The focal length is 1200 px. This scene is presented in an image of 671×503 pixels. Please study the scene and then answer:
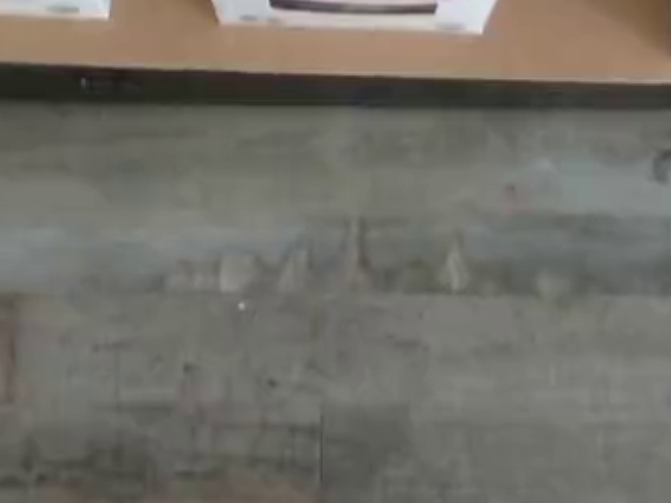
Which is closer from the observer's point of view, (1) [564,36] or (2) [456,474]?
(1) [564,36]

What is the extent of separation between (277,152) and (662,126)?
196mm

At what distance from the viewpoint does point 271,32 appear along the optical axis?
1.771 ft

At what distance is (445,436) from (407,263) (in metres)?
0.086

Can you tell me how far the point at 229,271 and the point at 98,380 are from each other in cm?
8.2

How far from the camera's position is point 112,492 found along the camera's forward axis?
584 millimetres

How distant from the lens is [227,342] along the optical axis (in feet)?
1.945

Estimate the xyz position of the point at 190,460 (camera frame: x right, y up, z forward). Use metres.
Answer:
(-0.070, -0.101, 0.586)

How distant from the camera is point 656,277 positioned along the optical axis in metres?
0.597

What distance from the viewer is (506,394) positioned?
58.9 cm

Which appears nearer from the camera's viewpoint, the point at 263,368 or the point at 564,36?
the point at 564,36

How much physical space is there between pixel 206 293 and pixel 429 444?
132 mm

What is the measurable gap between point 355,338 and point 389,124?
11.1cm

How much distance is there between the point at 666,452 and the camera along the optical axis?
586 mm

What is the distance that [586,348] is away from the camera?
0.592 m

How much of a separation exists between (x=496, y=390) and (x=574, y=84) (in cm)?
15.4

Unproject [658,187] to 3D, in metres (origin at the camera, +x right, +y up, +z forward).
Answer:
(0.163, 0.032, 0.604)

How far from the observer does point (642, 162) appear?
605mm

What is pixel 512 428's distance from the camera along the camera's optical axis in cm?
58.7

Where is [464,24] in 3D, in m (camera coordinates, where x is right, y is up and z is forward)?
(0.057, 0.100, 0.524)

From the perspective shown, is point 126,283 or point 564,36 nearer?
point 564,36
